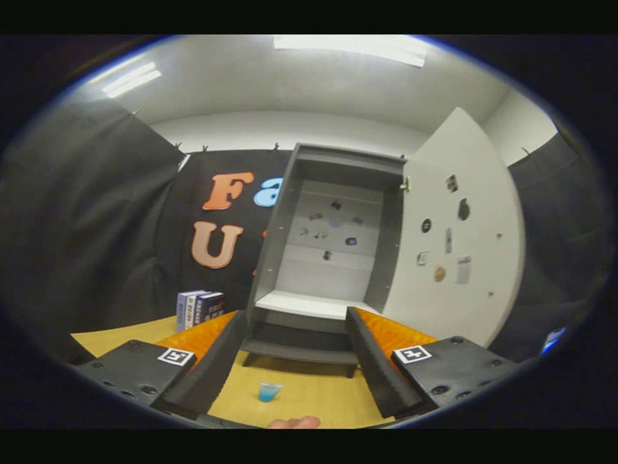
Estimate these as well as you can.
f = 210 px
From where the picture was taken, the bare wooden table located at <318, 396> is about 0.411 m away.
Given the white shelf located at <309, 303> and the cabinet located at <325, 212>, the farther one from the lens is the cabinet.
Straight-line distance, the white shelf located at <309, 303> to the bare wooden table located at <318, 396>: 0.350 m.
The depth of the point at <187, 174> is 1.372 m.
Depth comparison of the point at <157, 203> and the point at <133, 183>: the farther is the point at <157, 203>.
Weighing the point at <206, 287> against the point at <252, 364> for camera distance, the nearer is the point at <252, 364>.
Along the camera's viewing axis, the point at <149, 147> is 1.063 m out.
